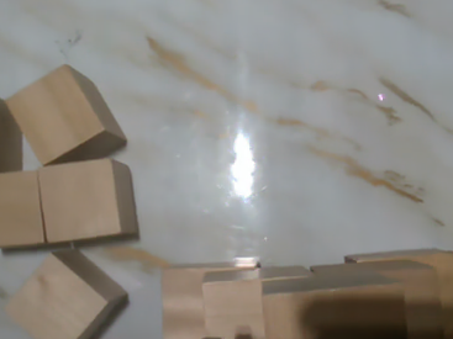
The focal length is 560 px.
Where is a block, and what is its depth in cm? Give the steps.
Position in the image: (59, 110)
Edge pixels: (29, 142), (103, 99)
Size in the image = √((103 - 29)² + (142 - 99)²) = 86 px
Physical size ≈ 5.9 cm
Depth = focal length × physical size / size in the image = 560 × 5.9 / 86 = 38.4 cm
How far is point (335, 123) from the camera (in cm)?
40.4
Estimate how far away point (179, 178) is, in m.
0.408
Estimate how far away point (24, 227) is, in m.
0.361
